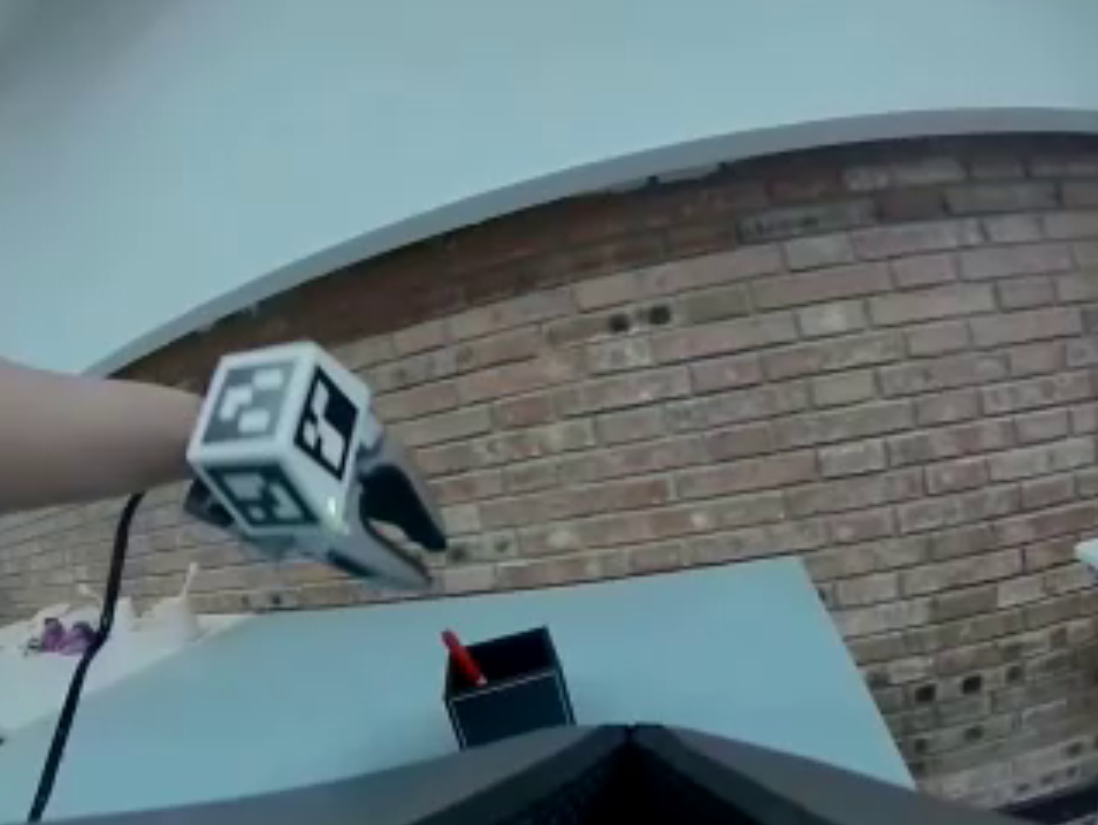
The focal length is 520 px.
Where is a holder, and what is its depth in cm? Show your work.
Location: (516, 695)
Edge pixels: (443, 702), (560, 672)
Apparent size = √((560 - 443)² + (702 - 672)²) = 121 px
Real size ≈ 8.2 cm
Depth = focal length × real size / apparent size = 520 × 8.2 / 121 = 35.2 cm
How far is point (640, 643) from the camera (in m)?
0.611
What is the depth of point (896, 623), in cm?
81.9
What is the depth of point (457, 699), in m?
0.326
